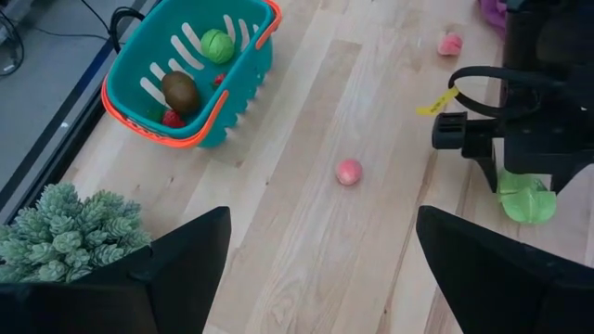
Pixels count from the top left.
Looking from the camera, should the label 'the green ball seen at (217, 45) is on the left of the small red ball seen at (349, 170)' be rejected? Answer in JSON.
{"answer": "no"}

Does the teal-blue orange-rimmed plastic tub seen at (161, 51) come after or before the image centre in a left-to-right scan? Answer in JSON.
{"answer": "before"}

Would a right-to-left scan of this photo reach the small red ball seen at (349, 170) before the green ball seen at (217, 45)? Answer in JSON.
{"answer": "yes"}

